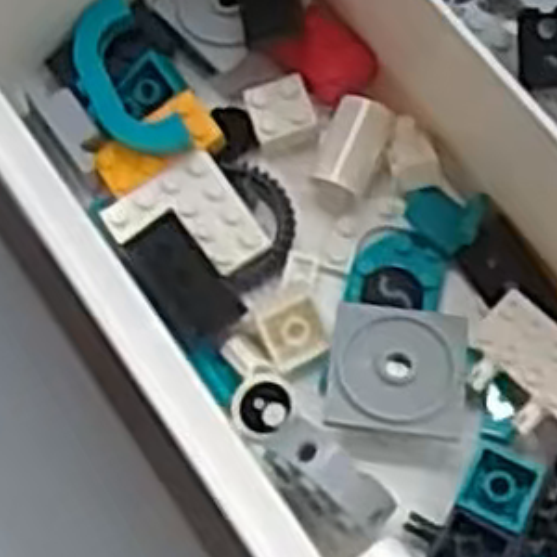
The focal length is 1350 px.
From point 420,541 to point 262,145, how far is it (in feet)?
0.351

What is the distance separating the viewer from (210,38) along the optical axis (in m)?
0.355

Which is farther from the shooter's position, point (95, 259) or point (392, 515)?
point (392, 515)

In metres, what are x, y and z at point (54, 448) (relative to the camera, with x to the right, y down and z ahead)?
(-0.057, 0.043, 0.351)

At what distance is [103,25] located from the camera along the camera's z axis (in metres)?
0.347

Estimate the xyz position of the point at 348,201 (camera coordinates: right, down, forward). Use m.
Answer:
(0.018, -0.020, 0.345)

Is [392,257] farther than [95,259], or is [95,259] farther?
[392,257]

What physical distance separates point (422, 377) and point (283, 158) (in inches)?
2.76

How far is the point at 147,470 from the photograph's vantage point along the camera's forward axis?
34.3 cm

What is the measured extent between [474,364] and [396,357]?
19mm

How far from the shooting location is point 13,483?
350 mm

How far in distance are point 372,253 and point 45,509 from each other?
10.4cm

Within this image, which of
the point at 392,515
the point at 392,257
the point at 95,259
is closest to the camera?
the point at 95,259

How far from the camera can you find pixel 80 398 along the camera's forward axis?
35.3cm

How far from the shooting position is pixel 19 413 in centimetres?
35.5

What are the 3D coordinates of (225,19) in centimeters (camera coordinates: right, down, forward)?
(-1.4, -6.9, 35.5)

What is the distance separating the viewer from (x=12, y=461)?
1.154 ft

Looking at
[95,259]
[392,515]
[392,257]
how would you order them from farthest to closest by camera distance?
[392,257]
[392,515]
[95,259]

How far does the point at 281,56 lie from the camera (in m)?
0.354

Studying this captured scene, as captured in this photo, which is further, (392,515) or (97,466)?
(97,466)

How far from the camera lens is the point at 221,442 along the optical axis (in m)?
0.263

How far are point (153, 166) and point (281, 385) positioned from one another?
0.212ft

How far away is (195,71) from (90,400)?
0.298 feet
